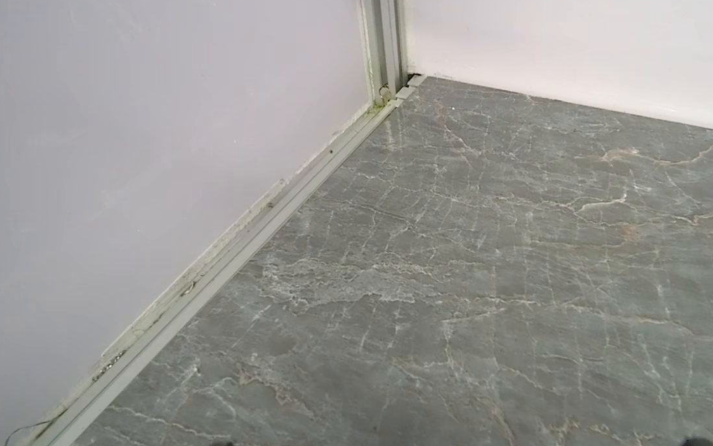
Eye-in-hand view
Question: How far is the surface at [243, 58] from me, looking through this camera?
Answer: 34.5 centimeters.

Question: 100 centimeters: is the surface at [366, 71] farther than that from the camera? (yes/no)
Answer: No.

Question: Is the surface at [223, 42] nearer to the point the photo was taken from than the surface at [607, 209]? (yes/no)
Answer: No.

